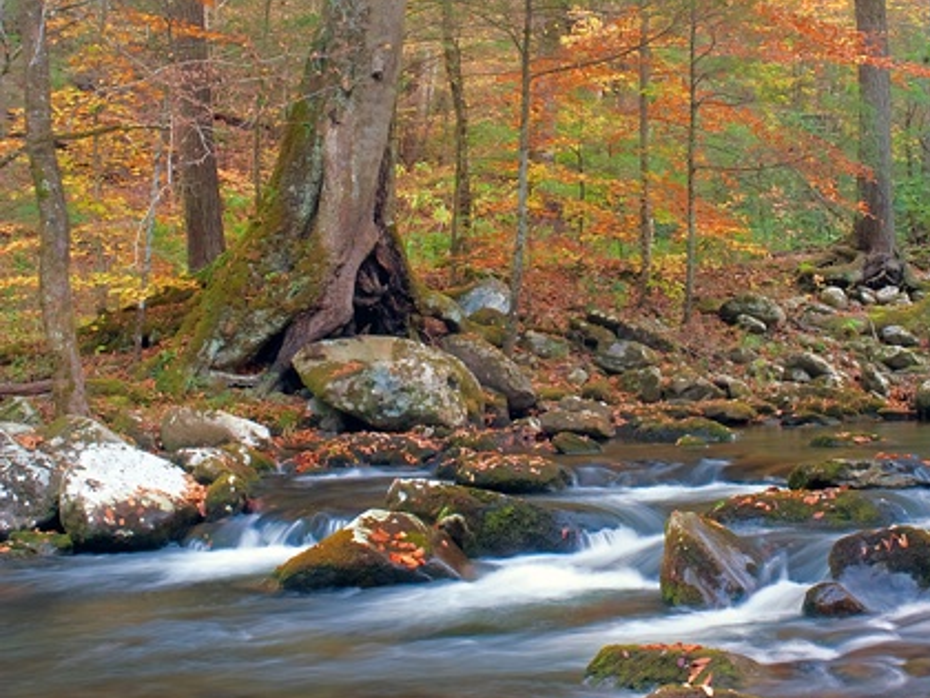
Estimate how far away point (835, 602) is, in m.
6.99
